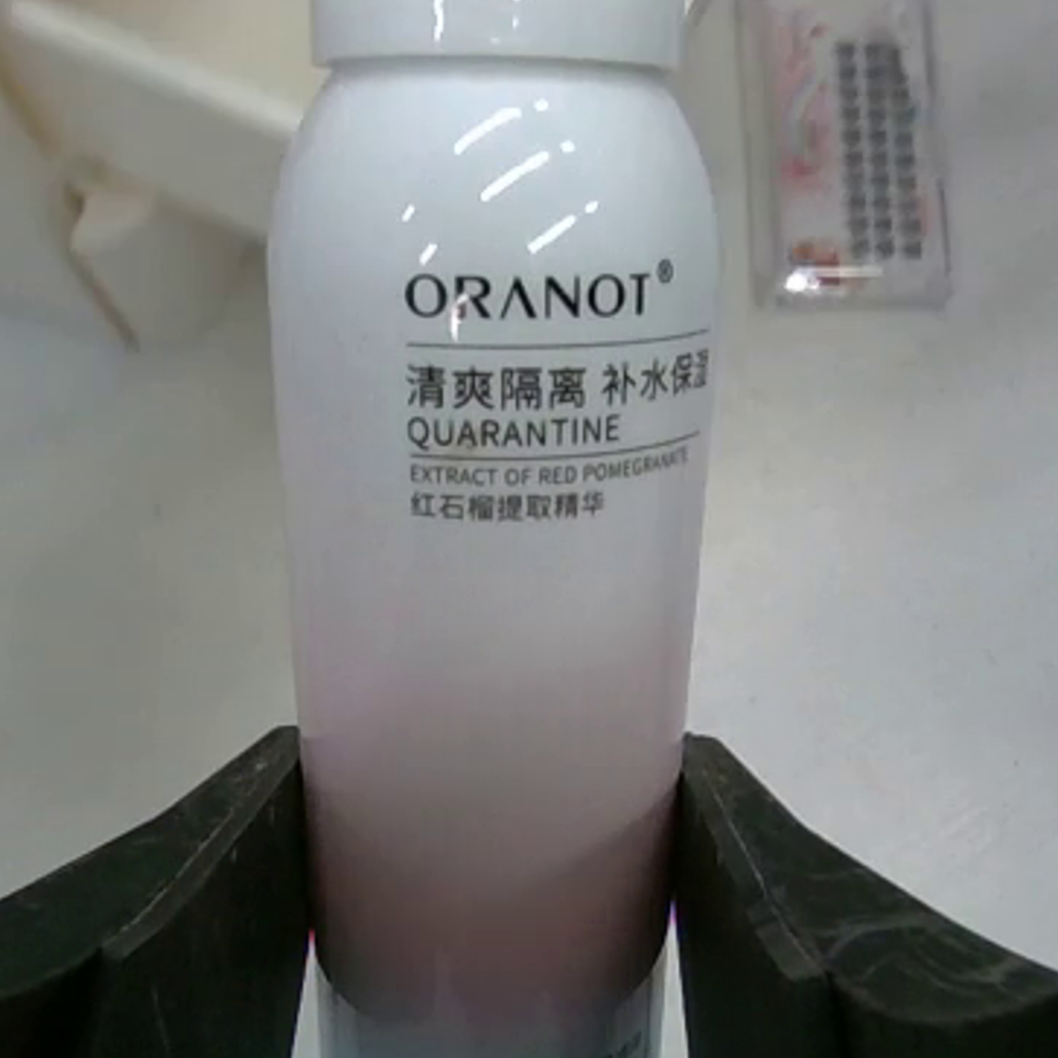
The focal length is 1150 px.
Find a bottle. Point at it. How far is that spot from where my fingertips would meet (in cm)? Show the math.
Where the fingertips would meet: at (496, 761), depth ~ 14.9 cm
Bottle: at (496, 257), depth ~ 9.6 cm
Forward = object depth - fingertip depth = 9.6 - 14.9 = -5.3 cm
Right of the fingertips ~ 0.2 cm
Down from the fingertips ~ -4.8 cm
Straight-line distance = sqrt(forward**2 + right**2 + down**2) = sqrt((-5.3)**2 + 0.2**2 + (-4.8)**2) = 7.2 cm
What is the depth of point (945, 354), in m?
0.383
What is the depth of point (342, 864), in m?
0.125
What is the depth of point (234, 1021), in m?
0.104
